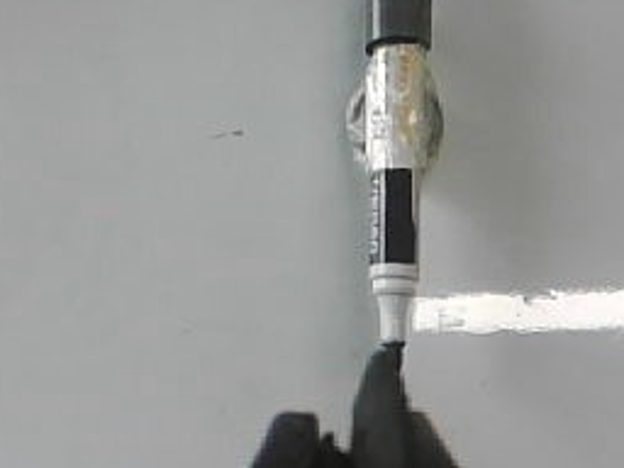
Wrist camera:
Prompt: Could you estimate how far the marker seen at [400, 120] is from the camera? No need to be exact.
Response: Depth: 35 cm.

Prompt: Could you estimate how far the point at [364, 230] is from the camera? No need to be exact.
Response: Depth: 36 cm.

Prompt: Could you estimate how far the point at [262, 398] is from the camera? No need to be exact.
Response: Depth: 36 cm.

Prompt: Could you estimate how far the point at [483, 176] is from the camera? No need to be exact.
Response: Depth: 37 cm.

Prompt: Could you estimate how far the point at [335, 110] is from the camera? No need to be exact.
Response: Depth: 37 cm.

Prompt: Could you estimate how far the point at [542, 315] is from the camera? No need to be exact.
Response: Depth: 36 cm.

